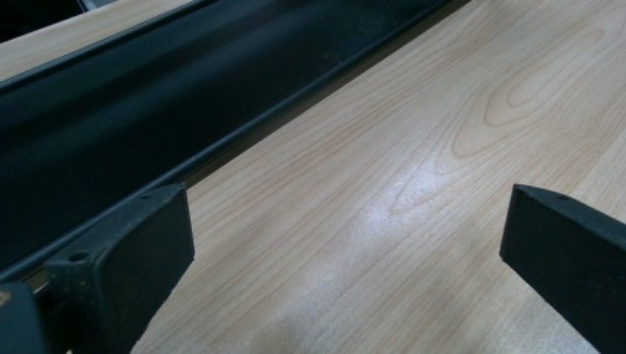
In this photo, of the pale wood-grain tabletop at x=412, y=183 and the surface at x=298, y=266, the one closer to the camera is the surface at x=298, y=266.
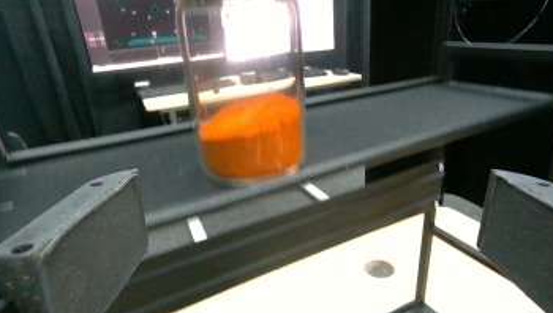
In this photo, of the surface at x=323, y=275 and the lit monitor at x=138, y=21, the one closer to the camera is the surface at x=323, y=275.
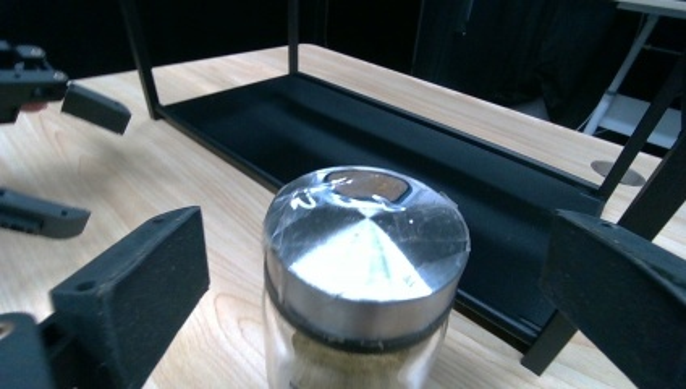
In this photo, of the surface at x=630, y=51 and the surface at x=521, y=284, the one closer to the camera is the surface at x=521, y=284.
